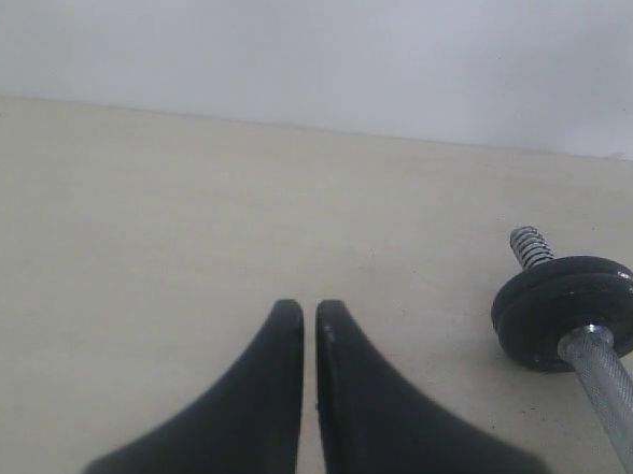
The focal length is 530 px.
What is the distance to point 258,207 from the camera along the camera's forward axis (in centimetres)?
46.7

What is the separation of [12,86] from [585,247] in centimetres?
63.3

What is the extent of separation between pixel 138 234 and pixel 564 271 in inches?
11.87

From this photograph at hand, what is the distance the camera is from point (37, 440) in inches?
10.56

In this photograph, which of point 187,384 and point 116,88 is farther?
point 116,88

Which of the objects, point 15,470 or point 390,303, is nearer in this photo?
point 15,470

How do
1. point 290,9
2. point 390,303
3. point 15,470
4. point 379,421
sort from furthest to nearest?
point 290,9 > point 390,303 > point 15,470 > point 379,421

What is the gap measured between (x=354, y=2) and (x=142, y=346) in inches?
15.25

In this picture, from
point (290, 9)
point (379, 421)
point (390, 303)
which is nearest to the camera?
point (379, 421)

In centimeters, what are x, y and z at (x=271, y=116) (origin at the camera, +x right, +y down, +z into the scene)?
(-5.2, -14.1, 61.2)

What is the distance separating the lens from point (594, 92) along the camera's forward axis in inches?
22.18

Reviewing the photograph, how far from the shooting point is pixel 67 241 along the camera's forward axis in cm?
40.0

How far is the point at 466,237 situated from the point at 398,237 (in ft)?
0.201

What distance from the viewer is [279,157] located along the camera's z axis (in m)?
0.554

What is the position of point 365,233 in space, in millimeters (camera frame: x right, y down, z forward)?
(42, -3, 450)

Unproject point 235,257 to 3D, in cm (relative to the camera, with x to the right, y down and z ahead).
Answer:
(-6.2, 1.6, 40.4)

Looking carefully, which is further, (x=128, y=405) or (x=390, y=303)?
(x=390, y=303)

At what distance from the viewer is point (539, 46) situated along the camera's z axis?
1.756ft

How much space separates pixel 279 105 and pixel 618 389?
0.452m

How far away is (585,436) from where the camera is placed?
304mm

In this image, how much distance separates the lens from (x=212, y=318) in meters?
0.349

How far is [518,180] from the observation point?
0.560 meters

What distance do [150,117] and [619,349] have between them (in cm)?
51.3
